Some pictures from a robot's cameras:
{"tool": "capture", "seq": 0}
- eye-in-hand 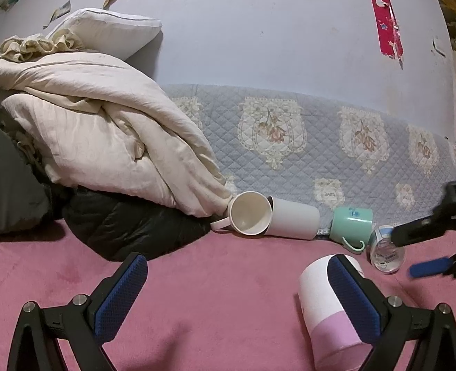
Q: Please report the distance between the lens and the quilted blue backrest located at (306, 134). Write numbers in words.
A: Fifty-six centimetres.
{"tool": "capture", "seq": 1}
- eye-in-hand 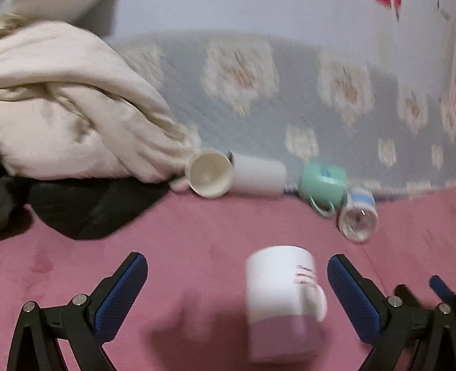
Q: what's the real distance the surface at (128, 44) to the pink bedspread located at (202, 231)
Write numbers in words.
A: Fifty-two centimetres.
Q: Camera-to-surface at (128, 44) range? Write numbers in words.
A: Forty-four centimetres.
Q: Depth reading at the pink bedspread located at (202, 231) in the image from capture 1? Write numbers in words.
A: Thirty-one centimetres.
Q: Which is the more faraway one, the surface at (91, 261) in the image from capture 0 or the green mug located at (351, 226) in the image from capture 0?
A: The green mug located at (351, 226) in the image from capture 0.
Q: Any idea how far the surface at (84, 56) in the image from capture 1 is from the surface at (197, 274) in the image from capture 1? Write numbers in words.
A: Thirty-six centimetres.
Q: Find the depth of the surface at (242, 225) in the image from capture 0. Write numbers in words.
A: Forty centimetres.
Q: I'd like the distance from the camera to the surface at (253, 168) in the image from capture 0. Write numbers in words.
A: Fifty-six centimetres.
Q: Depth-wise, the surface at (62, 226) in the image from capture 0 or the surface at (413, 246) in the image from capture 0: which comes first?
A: The surface at (62, 226) in the image from capture 0.
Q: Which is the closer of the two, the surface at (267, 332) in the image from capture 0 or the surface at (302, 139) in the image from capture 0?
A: The surface at (267, 332) in the image from capture 0.
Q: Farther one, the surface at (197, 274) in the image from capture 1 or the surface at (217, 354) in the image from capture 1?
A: The surface at (197, 274) in the image from capture 1.
